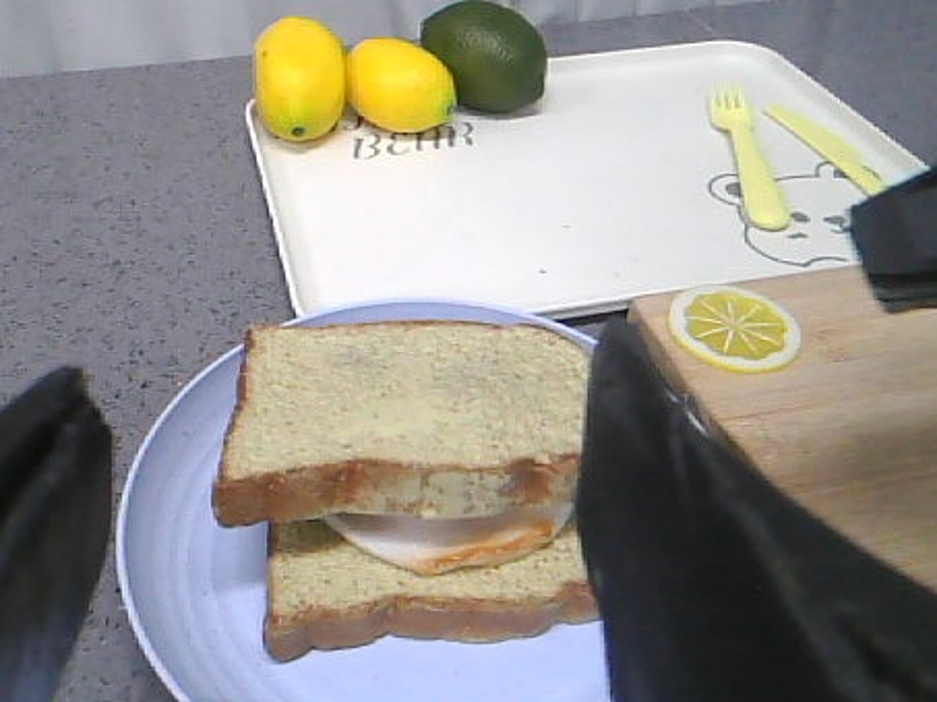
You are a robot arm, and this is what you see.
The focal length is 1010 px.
[request] Suppose a depth sensor read the sandwich as exactly as far away as the lemon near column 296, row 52, and the reading for the lemon was accurate. Was the reading for the sandwich too low or too high?
[reply] Too high.
[request] For the slowest grab of the lemon, should the gripper parked at the left or right edge of the picture be used?
[reply] Right.
[request] If this photo were rotated 180 degrees, which would then sit nearer the top edge, the lemon or the sandwich?
[reply] The sandwich.
[request] If a gradient fades the image to black at its bottom edge, which of the sandwich or the green fruit near column 495, row 52 would be dimmed more?
[reply] The sandwich.
[request] Suppose the lemon is rotated so it points at the green fruit near column 495, row 52. Does it then point left or right in the camera's view?
[reply] Right.
